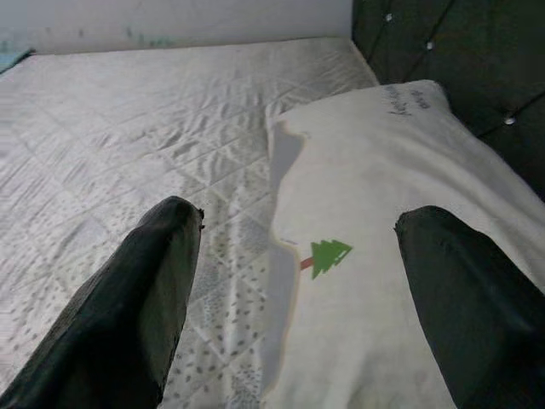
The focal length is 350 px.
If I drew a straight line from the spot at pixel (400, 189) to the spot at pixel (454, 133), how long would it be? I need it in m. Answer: 0.154 m
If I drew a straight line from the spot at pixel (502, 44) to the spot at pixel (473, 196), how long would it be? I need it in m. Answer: 0.256 m
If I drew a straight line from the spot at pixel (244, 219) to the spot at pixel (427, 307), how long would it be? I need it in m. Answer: 0.539 m
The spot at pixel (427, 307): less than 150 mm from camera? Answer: yep
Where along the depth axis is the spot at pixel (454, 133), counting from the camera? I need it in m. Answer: 0.465 m
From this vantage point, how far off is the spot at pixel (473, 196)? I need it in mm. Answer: 353 mm
